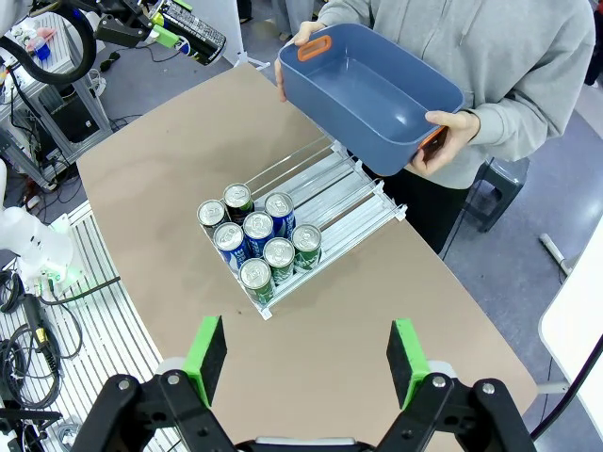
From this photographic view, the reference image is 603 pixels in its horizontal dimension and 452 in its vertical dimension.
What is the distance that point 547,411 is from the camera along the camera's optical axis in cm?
131.6

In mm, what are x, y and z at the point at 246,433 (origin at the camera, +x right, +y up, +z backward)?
(-103, -379, -562)

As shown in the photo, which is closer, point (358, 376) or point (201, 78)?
point (358, 376)

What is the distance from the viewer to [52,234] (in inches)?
29.09

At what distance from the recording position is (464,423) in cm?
8.6

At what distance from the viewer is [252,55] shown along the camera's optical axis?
2.17m

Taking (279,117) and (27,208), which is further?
(27,208)

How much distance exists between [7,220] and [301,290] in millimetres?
702

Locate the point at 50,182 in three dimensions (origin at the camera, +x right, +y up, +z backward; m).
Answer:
(-1.548, 0.321, -1.681)

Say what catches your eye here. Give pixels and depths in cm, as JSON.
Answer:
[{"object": "bench", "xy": [378, 311], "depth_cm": 65.7}, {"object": "bin", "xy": [378, 95], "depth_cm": 59.4}, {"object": "dispenser", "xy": [331, 189], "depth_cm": 75.7}]

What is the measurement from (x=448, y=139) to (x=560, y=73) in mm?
251

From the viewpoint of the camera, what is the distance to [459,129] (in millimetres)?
453

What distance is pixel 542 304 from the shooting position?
155.7cm

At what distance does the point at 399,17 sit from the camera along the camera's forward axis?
0.54 metres

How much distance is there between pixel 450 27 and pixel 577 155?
2406mm

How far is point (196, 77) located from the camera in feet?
6.84

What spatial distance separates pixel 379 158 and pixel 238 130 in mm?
457

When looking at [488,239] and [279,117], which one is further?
[488,239]
